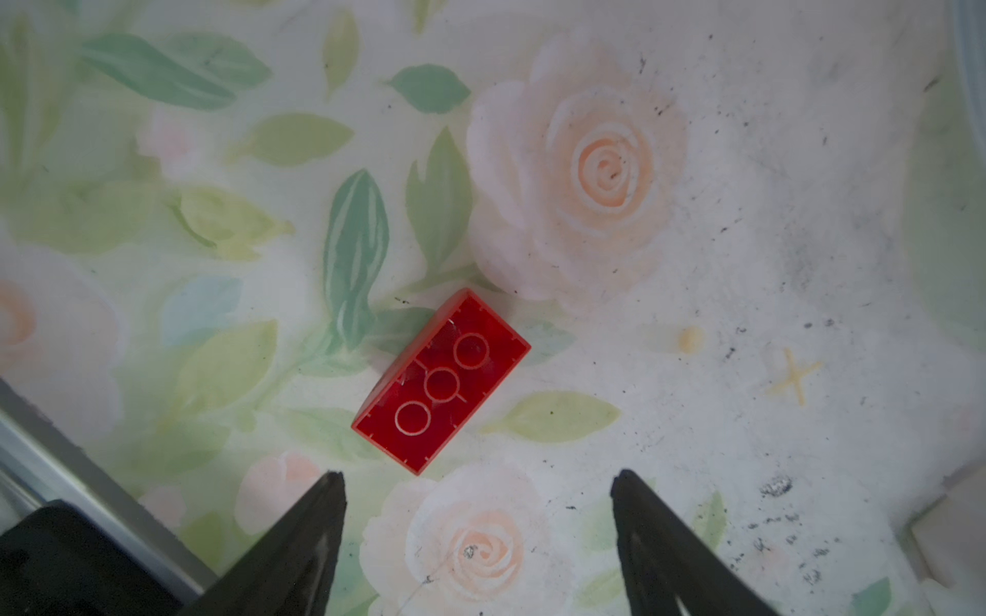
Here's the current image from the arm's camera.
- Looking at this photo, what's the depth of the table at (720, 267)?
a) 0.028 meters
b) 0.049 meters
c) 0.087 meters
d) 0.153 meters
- d)
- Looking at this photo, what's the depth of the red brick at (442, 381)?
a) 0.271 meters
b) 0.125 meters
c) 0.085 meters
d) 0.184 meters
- b)
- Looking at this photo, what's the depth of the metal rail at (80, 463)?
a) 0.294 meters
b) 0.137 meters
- b)
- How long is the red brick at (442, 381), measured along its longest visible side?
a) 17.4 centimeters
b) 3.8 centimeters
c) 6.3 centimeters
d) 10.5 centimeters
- c)
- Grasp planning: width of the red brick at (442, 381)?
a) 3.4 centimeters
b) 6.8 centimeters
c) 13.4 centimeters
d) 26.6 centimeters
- a)
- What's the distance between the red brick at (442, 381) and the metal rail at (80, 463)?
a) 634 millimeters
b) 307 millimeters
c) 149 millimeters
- c)
